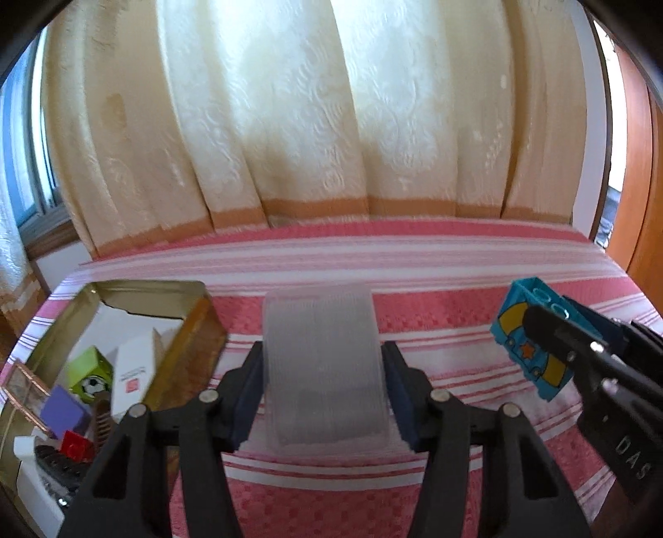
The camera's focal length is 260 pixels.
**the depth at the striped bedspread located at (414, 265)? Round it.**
Around 0.28 m.

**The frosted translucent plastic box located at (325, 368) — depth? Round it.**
Around 0.10 m.

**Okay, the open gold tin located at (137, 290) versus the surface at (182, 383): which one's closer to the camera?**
The surface at (182, 383).

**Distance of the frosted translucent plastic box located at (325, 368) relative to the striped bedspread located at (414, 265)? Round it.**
Around 0.21 m.

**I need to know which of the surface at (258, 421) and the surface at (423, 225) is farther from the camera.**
The surface at (423, 225).

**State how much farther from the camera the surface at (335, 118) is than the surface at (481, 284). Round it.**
Around 0.04 m.

